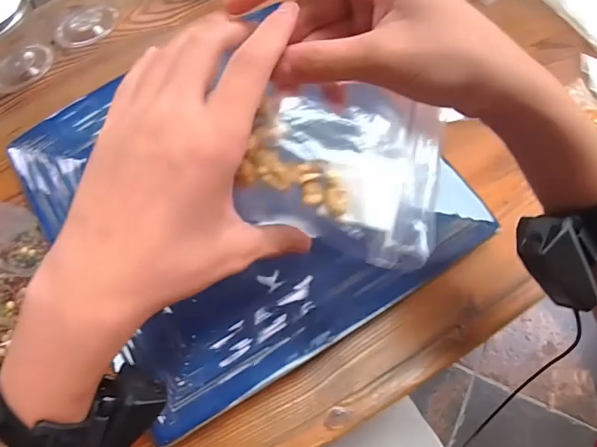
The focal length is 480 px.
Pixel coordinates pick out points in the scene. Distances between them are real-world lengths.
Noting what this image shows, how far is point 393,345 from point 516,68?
224 millimetres

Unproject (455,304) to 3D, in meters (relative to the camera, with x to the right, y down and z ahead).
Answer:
(0.126, 0.060, 0.363)

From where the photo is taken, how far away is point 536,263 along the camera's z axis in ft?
0.775

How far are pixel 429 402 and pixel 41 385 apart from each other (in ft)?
3.306

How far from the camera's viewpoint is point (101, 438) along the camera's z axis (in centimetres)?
22.8

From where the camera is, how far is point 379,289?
353 mm

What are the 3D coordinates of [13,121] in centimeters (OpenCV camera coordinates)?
(-29.4, -12.5, 43.8)

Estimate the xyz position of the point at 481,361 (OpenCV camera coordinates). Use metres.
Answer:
(0.461, 0.320, 1.090)

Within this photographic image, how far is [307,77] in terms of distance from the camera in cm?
22.8

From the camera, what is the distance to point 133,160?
199 mm

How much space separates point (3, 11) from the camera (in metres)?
0.371

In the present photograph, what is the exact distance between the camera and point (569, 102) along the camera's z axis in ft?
0.677

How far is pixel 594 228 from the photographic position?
23.6 cm

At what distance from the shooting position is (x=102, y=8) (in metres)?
0.497
